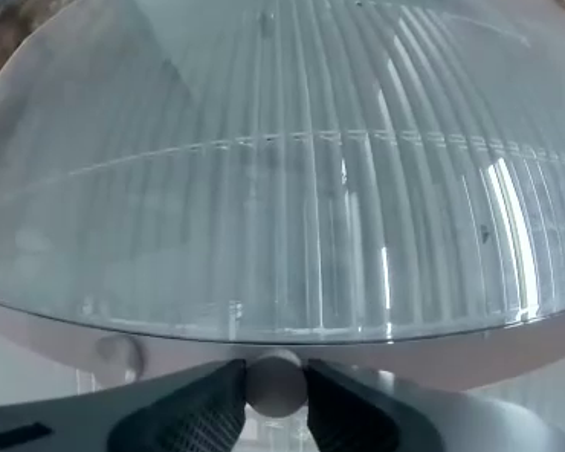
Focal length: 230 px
1. What's the distance from my viewpoint to the small round knob @ (277, 380)? Round it.
0.10 m
2. hey which is further back, the spot at (466, 385) or the spot at (161, 93)
The spot at (161, 93)
3. Looking at this photo, what's the depth of the spot at (158, 51)? Round it.
0.26 m
4. From the camera, how far is the spot at (203, 269)? Round it.
0.15 m
5. Which has the larger depth value, the spot at (213, 119) or the spot at (385, 351)?
The spot at (213, 119)
6. Tell me how far into the scene the spot at (211, 122) sits, measured from the camera. Round it.
0.20 m
7. What is the true 3D distance from the spot at (158, 51) to the small round knob @ (277, 380)? Round it.
0.40 m
8. Can you estimate how far the spot at (213, 119) is from the spot at (385, 351)? Round it.
0.23 m
